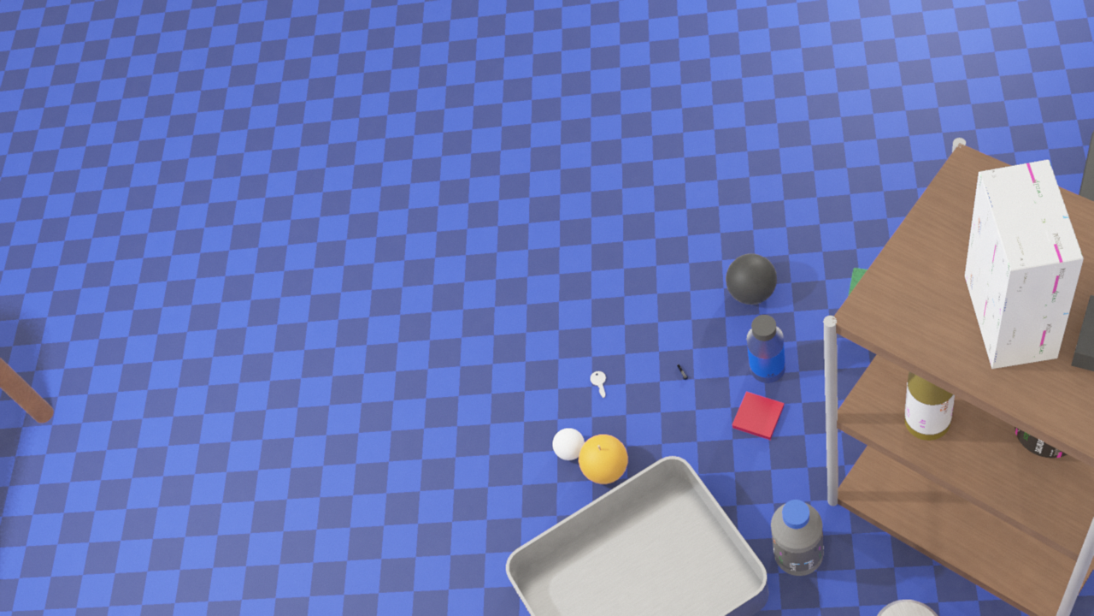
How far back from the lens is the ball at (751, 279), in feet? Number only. 6.0
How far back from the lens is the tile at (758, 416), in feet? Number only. 5.9
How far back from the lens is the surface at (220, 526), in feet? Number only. 6.1
